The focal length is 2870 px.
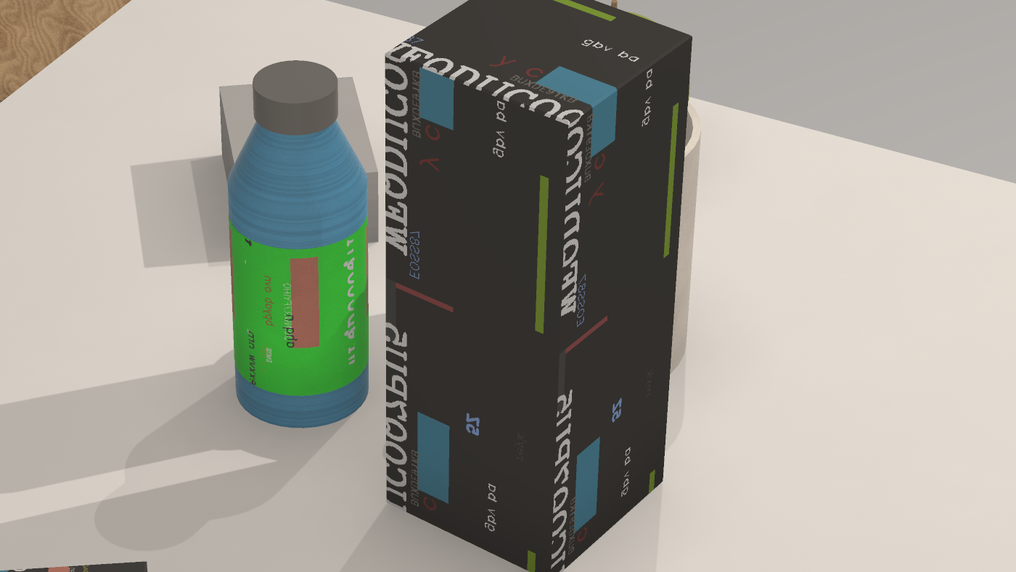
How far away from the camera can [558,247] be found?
917 mm

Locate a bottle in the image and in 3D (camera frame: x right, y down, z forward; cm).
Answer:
(299, 254), at (-7.4, -1.1, 102.1)

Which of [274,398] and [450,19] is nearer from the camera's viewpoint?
[450,19]

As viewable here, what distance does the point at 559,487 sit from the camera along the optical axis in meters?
0.97

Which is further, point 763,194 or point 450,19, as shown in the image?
point 763,194

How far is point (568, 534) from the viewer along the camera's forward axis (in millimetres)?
993

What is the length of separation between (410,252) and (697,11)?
70.76 inches

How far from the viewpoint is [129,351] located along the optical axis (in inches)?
43.42

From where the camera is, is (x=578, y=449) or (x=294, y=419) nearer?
(x=578, y=449)

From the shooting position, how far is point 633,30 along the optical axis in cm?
93.9

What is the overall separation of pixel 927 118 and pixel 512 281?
1.68 meters

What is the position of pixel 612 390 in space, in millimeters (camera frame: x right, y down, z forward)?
(36, 36, 981)

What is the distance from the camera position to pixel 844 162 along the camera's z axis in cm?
122.8

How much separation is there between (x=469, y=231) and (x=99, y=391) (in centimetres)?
20.9

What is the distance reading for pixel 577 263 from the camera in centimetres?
92.7

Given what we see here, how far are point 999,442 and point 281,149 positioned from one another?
29.0 cm

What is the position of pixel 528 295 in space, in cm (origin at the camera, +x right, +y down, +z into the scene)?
(0.7, 0.3, 93.6)

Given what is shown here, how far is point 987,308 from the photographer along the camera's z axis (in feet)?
3.74
